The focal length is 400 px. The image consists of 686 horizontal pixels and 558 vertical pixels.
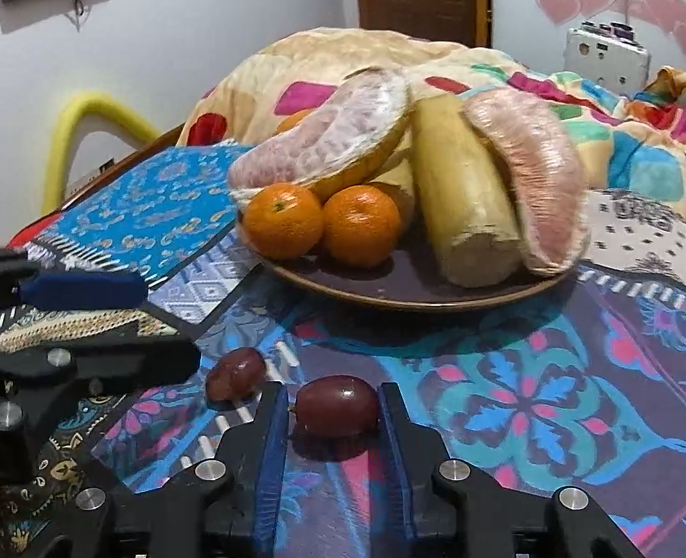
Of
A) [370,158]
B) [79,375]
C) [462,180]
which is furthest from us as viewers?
[370,158]

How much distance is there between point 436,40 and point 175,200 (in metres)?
2.585

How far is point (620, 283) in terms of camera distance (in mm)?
175

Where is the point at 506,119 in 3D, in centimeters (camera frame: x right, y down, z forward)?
(7.8, -7.6, 16.8)

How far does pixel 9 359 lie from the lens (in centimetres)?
7.3

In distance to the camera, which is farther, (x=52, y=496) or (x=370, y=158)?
(x=370, y=158)

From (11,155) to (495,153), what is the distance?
4.162 feet

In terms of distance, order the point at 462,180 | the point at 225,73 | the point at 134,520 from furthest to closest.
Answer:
the point at 225,73 > the point at 462,180 > the point at 134,520

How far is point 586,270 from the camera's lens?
0.186 m

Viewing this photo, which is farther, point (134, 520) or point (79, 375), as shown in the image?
point (79, 375)

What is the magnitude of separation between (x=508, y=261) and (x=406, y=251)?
5.9 cm

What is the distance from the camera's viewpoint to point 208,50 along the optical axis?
1.436 meters

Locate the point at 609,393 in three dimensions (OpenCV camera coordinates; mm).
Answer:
(107, 44, 128)

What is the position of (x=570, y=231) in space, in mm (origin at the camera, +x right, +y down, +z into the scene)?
(95, -21, 146)

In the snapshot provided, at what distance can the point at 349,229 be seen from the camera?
0.167 m

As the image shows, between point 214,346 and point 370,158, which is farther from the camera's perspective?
point 370,158

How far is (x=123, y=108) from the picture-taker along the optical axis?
3.679 ft

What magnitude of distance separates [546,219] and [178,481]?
0.511 feet

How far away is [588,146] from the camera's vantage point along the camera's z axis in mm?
419

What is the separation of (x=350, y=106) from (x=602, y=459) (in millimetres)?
192

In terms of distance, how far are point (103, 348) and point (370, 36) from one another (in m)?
0.912

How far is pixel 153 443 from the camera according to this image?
0.122 m

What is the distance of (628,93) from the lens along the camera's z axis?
3.771 feet
